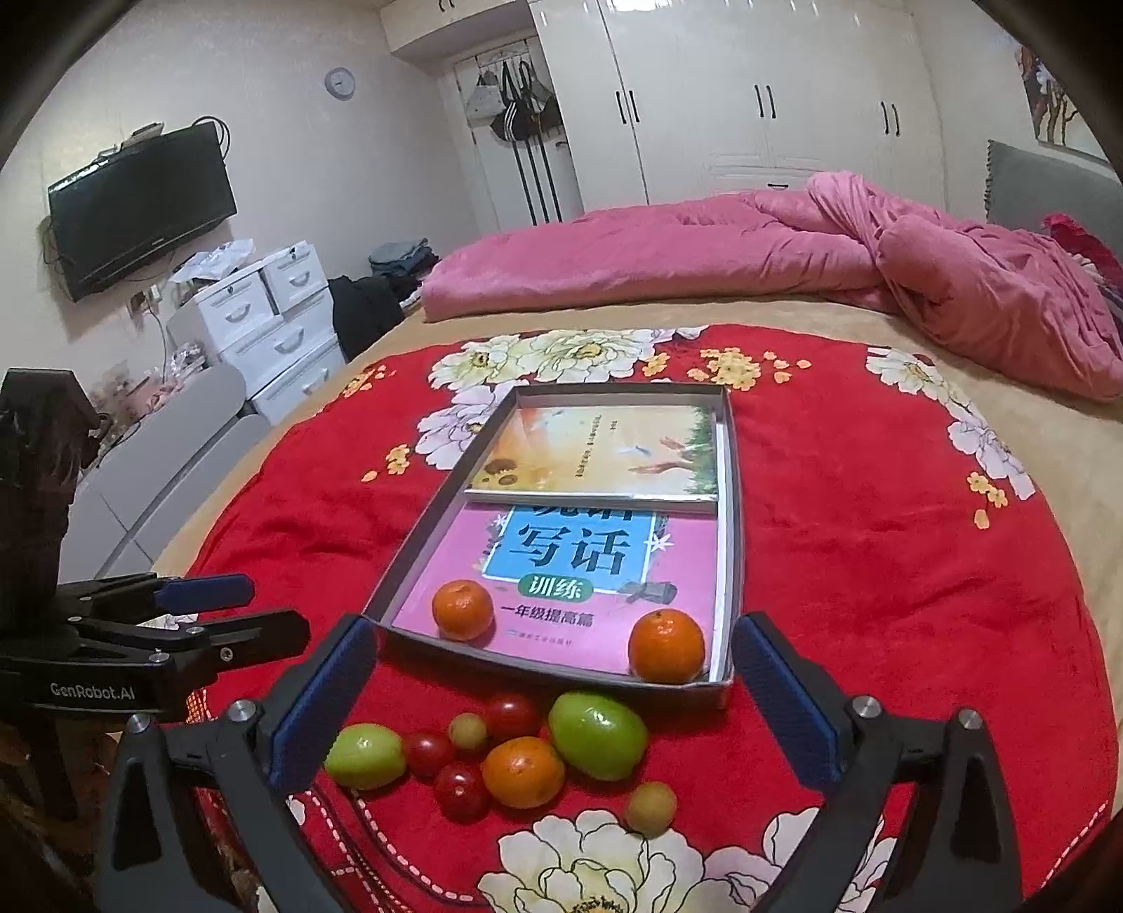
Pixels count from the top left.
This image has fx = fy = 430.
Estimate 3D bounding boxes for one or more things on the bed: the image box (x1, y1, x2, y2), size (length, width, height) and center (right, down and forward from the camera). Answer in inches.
red cherry tomato: [433, 761, 490, 823], [1.2, 1.1, 0.7], [-2.0, 6.8, 6.6] in
green jujube fruit: [547, 692, 648, 782], [1.9, 1.4, 1.0], [0.7, 5.5, 7.1] in

